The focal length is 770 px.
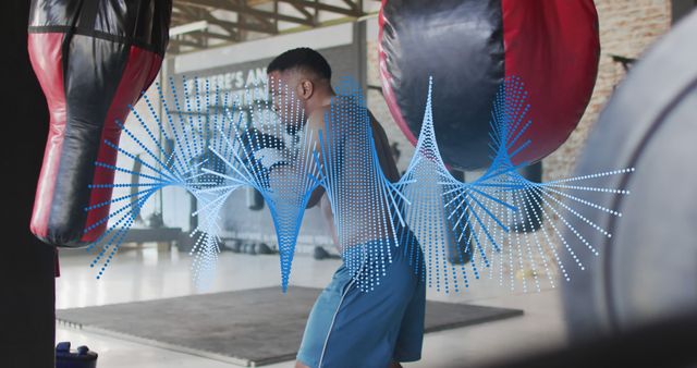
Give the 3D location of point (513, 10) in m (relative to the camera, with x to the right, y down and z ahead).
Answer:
(0.27, -0.29, 1.26)

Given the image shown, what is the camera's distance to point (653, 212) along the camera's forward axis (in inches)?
16.1

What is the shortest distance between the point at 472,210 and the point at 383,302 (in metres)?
0.76

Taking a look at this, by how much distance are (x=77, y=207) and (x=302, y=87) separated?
2.17 feet

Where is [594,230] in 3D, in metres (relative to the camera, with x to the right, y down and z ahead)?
(0.15, 0.03, 0.46)

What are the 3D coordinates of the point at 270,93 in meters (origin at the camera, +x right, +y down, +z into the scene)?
(-0.20, -0.23, 1.98)

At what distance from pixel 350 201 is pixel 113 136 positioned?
0.59 metres

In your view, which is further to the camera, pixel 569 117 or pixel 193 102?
pixel 193 102

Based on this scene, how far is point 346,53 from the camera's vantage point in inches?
375

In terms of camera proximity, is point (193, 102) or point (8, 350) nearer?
point (8, 350)

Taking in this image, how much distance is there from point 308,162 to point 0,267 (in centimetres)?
87

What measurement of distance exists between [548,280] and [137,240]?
211 inches

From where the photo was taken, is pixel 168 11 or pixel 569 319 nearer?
pixel 569 319

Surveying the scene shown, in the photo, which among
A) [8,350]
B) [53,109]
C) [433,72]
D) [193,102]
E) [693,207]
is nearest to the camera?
[693,207]

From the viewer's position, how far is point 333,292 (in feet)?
6.88

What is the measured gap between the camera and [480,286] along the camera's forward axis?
708cm

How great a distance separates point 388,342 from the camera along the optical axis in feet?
6.75

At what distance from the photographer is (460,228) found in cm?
475

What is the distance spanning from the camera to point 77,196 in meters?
1.62

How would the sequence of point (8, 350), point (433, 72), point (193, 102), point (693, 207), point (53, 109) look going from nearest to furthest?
point (693, 207) → point (433, 72) → point (53, 109) → point (8, 350) → point (193, 102)

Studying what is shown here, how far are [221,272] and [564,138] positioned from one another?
23.7 feet

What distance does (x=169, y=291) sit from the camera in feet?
22.4

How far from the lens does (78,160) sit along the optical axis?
1614mm
